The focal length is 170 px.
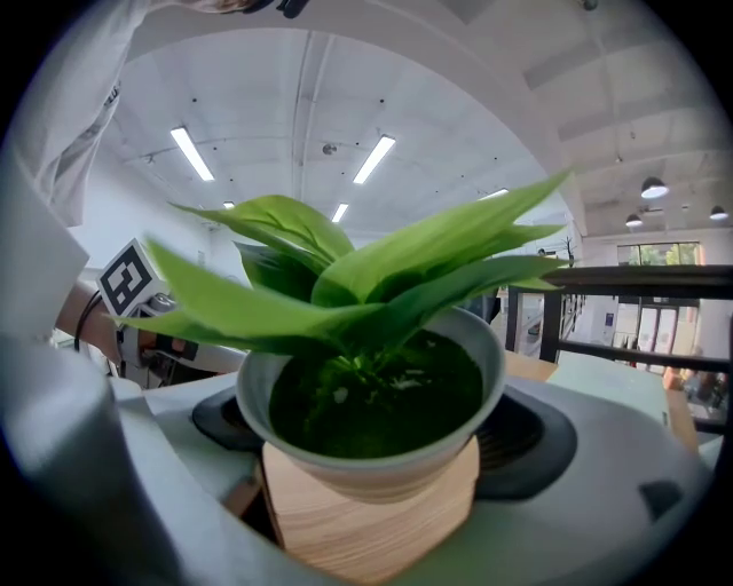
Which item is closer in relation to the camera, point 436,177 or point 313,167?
point 313,167

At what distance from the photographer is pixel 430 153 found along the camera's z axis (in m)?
3.097

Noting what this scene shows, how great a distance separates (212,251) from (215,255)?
213 mm

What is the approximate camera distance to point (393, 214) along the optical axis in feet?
20.044

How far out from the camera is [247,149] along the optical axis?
2202 millimetres

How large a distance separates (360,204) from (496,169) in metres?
4.129

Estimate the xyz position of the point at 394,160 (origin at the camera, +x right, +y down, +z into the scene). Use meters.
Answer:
(0.529, -2.864, 3.338)

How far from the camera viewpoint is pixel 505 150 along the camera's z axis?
2.574 m

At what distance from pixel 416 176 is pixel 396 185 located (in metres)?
0.632

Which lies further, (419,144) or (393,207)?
(393,207)

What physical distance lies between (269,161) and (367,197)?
298.5 centimetres

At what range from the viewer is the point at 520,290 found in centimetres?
49.7

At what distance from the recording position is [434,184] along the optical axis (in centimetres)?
434.0

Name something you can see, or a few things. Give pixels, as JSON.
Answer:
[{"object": "pot", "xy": [372, 458]}]

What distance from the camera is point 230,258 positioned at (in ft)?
14.212

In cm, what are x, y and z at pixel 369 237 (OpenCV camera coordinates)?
(-5.8, -183.1, 607.7)

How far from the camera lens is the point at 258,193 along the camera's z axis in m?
3.700

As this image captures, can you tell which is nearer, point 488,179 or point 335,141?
point 335,141
